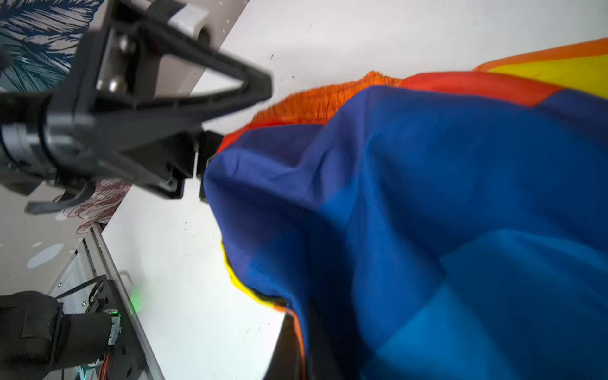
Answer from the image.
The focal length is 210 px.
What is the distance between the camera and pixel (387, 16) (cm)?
I'd estimate 31.9 centimetres.
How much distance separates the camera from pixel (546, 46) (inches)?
It's 8.0 inches away.
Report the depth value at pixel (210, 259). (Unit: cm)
Estimated at 30.9 centimetres.
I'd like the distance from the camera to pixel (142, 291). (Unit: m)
0.353 metres from the camera.
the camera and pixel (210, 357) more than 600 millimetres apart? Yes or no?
No
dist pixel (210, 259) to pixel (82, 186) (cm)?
Estimated: 19.4 centimetres.
